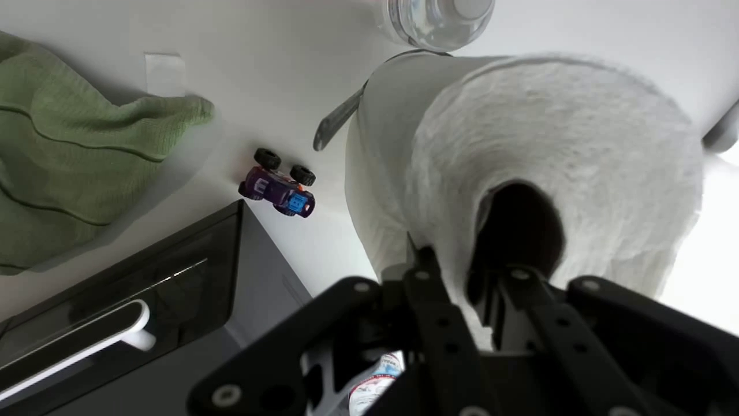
further back: the surface at (432, 364) or the surface at (24, 38): the surface at (24, 38)
further back: the surface at (635, 240) or the surface at (99, 169): the surface at (99, 169)
estimated depth of the surface at (500, 82): 13.2 cm
viewer distance to the surface at (625, 101): 13.1 cm
camera-to-surface at (616, 214) distance: 14.9 cm
